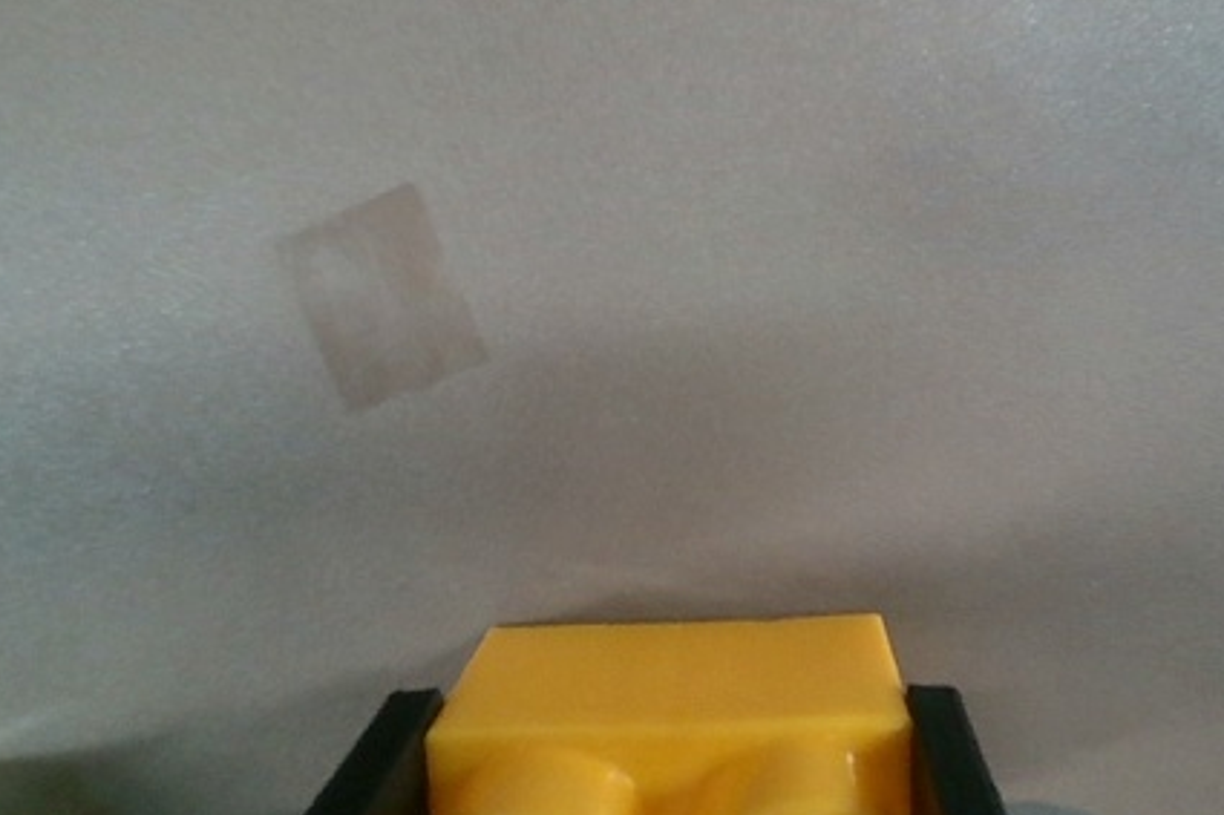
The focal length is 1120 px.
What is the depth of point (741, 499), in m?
0.175
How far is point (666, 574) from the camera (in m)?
0.176
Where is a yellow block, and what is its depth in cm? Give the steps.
Position in the image: (643, 784)
Opposite edges: (433, 804), (908, 804)
Size in pixels = 908 - 433 = 475 px
True size ≈ 6.0 cm
Depth = focal length · true size / size in pixels = 1120 · 6.0 / 475 = 14.1 cm
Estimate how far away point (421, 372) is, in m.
0.172
